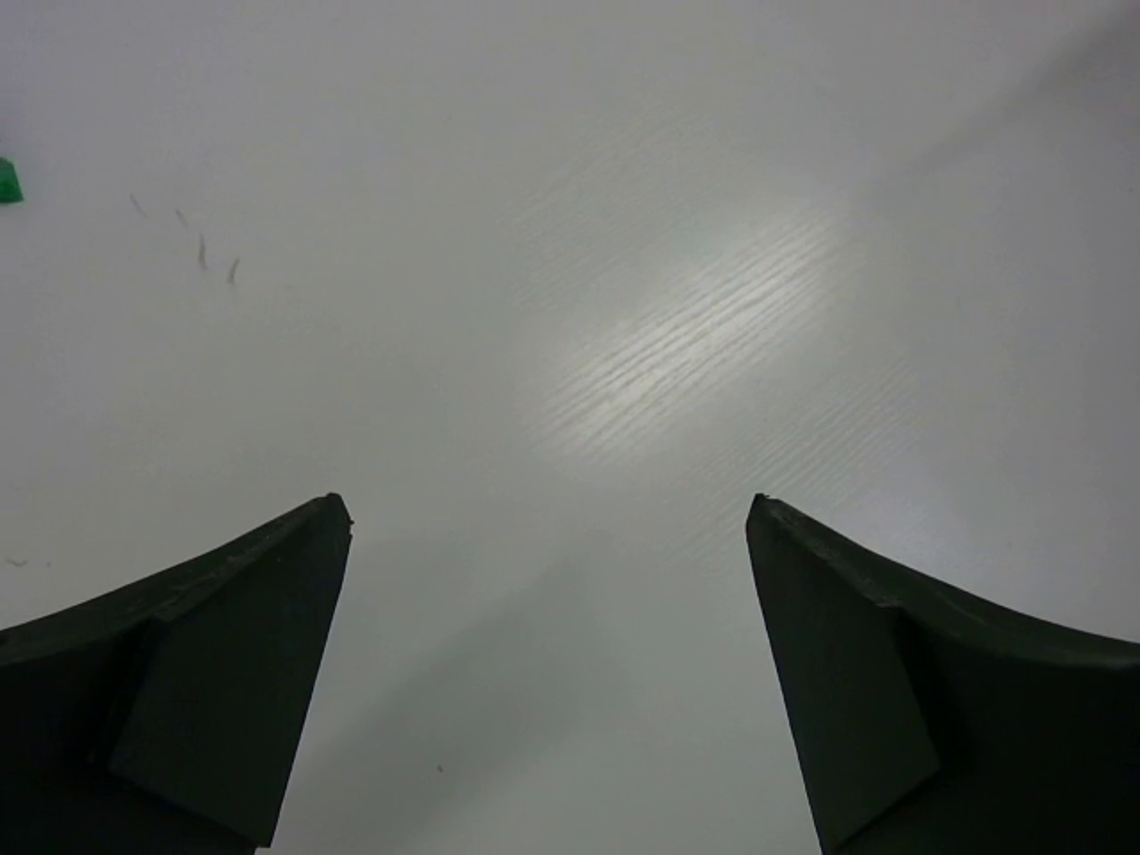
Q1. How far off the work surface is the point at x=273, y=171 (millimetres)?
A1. 0 mm

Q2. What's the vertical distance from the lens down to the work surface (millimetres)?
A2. 346 mm

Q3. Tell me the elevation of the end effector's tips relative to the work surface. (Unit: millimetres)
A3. 195 mm

